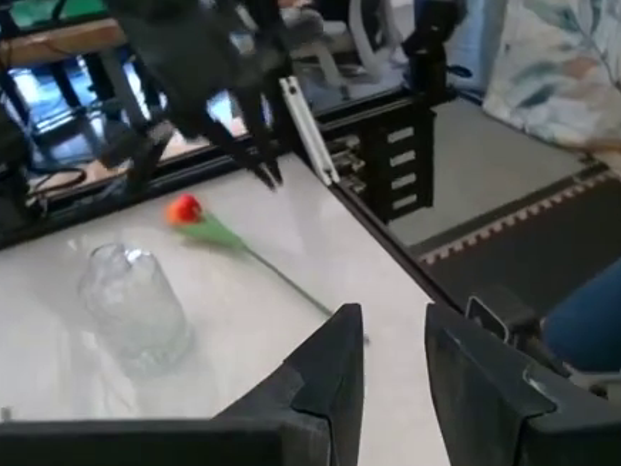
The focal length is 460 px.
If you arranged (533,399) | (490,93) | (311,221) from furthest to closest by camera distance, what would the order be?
1. (490,93)
2. (311,221)
3. (533,399)

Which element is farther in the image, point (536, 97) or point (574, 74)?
point (536, 97)

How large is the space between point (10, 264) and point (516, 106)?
2623 mm

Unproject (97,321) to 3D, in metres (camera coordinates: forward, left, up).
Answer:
(0.369, 0.164, -0.069)

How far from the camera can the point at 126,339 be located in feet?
1.26

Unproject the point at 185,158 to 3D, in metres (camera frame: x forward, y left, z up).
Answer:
(0.675, 0.175, 0.104)

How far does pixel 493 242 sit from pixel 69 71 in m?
2.53

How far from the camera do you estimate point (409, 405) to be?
0.33m

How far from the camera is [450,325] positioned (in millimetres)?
89

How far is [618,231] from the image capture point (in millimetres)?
1668

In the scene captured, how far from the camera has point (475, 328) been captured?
0.290ft

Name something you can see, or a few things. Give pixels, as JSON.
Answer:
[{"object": "clear cut-glass vase", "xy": [136, 308]}]

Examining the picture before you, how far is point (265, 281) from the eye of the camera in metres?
0.47

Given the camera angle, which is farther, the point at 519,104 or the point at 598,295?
the point at 519,104

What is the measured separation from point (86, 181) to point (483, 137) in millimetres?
2228

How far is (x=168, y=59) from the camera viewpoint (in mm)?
326

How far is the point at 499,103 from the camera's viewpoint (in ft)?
8.78

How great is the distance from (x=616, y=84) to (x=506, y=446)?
247.8 cm
